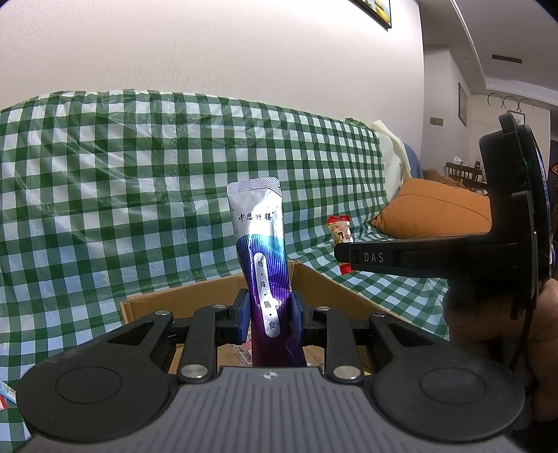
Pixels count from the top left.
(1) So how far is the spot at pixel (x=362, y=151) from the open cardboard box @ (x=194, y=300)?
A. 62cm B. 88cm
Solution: B. 88cm
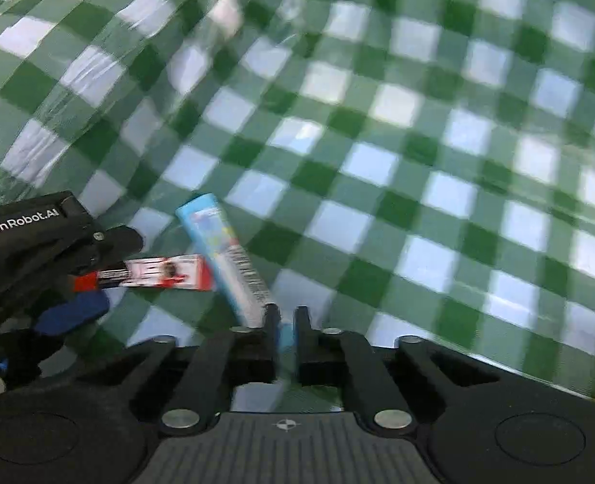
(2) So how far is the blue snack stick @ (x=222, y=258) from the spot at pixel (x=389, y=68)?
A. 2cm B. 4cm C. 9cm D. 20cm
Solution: D. 20cm
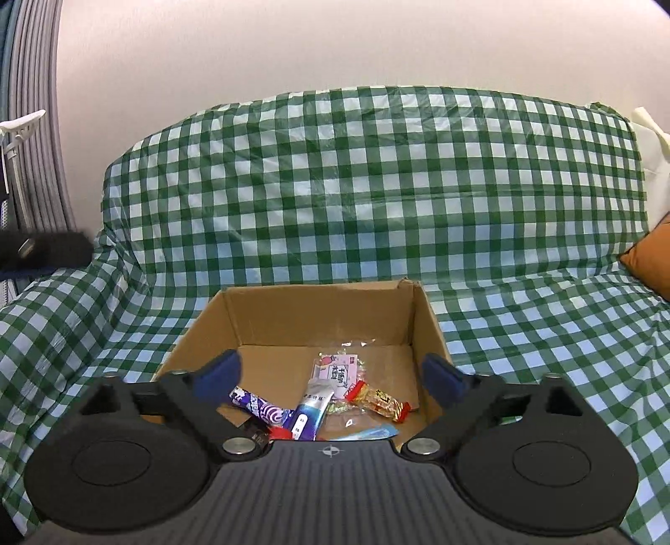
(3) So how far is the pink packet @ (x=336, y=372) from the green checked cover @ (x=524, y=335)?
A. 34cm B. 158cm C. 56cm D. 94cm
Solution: A. 34cm
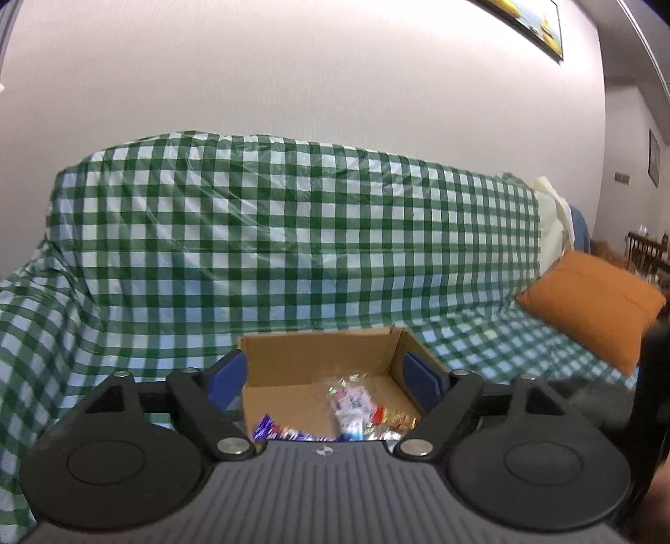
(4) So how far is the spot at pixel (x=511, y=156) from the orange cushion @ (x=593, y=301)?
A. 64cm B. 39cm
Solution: A. 64cm
